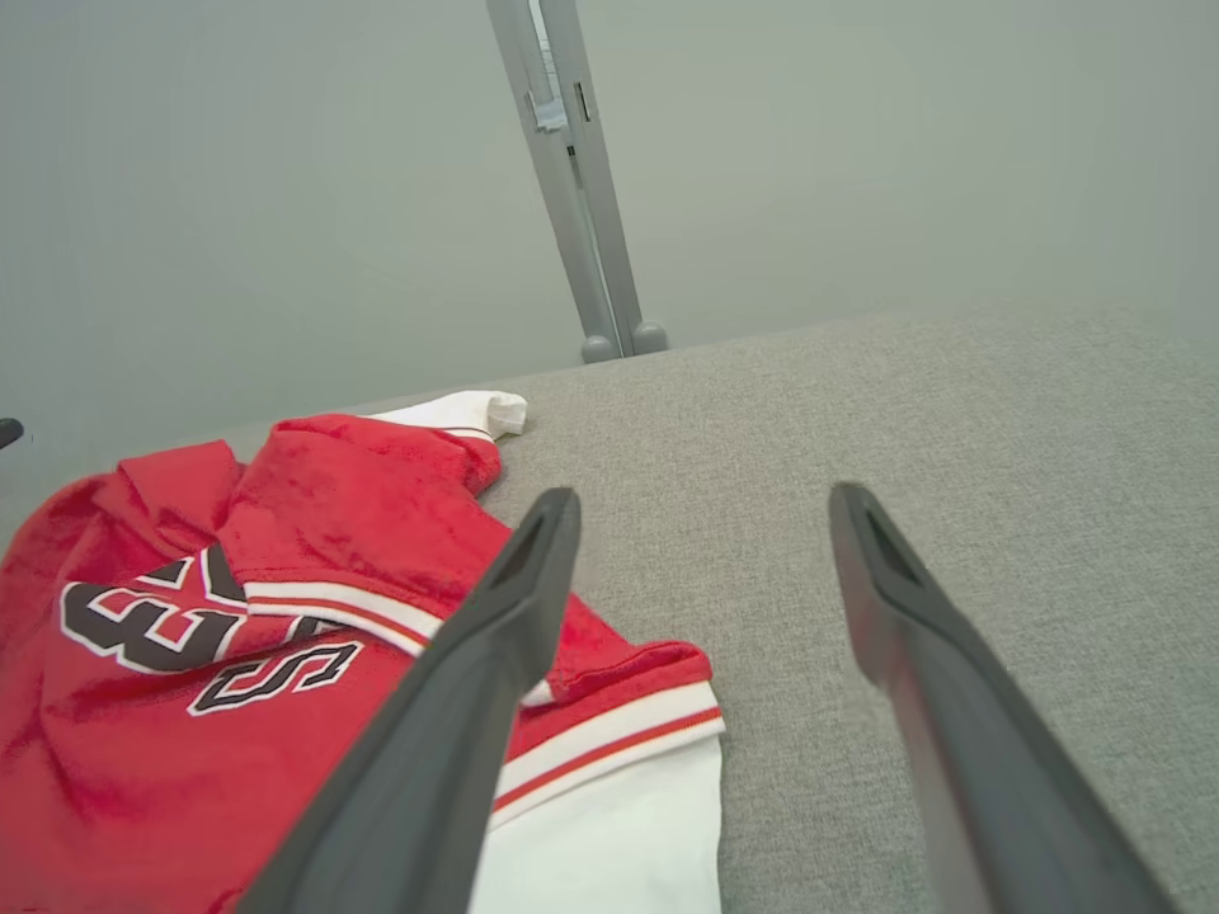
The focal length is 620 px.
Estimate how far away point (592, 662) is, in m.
0.22
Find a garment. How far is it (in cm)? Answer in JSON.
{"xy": [125, 736], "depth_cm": 23.7}
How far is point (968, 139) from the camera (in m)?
0.67
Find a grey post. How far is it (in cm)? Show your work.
Location: (580, 191)
Edge pixels: (539, 185), (610, 166)
Size in pixels = √((610 − 539)² + (185 − 166)²) = 73 px
Actual size ≈ 7.8 cm
Depth = focal length × actual size ÷ size in pixels = 620 × 7.8 ÷ 73 = 66.2 cm
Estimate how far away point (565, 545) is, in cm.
9.7
